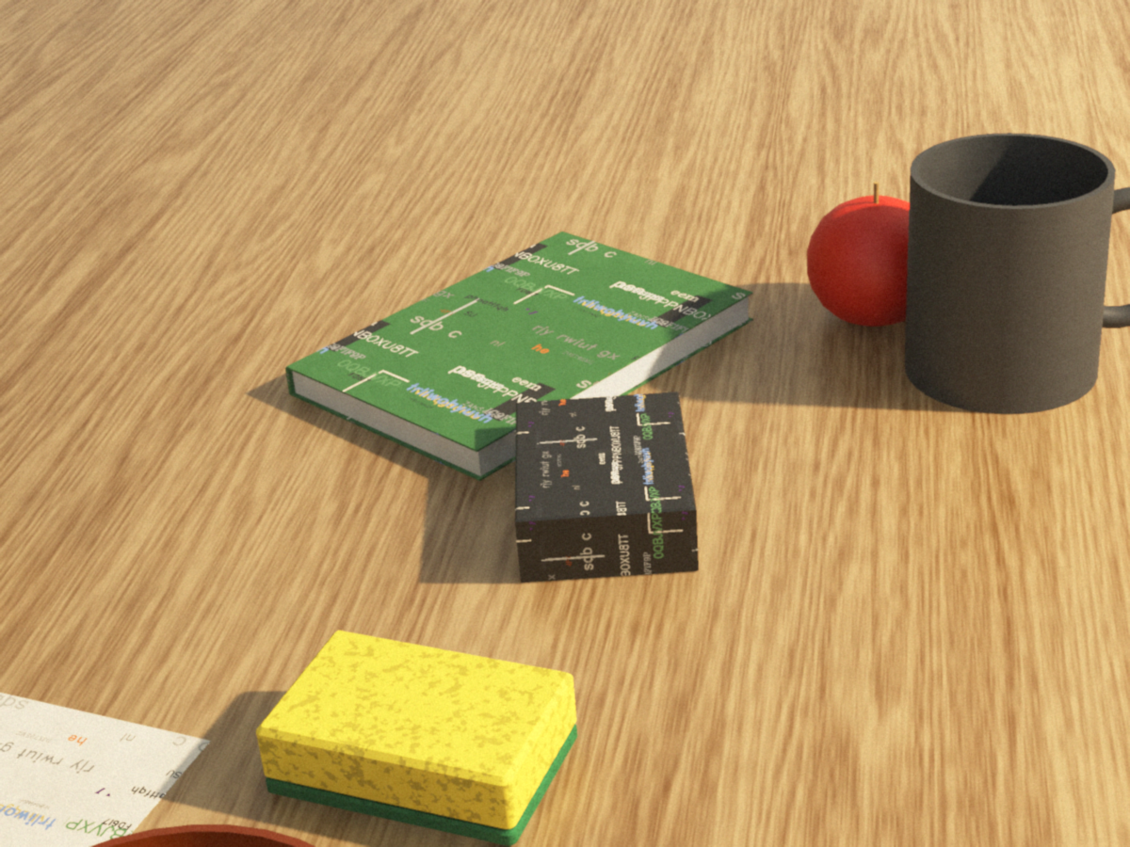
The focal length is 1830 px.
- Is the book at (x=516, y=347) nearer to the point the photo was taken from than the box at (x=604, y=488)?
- nope
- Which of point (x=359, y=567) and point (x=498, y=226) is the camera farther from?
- point (x=498, y=226)
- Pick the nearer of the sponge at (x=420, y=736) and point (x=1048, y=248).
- the sponge at (x=420, y=736)
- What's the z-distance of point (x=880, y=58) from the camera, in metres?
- roughly 1.206 m
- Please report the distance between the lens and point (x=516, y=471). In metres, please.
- roughly 0.722 m
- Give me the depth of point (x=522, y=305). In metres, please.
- roughly 0.884 m
